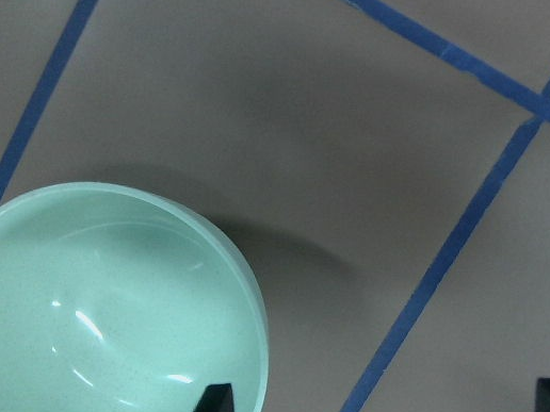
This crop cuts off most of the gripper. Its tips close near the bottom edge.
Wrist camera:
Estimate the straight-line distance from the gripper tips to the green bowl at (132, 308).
6.5 in.

